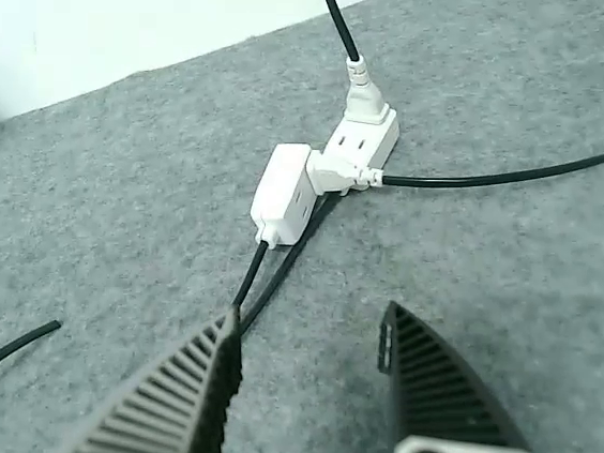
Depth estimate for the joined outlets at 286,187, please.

approx. 0.241 metres

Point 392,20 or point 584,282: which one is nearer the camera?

point 584,282

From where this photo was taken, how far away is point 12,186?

approx. 0.363 metres

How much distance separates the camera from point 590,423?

approx. 0.171 metres

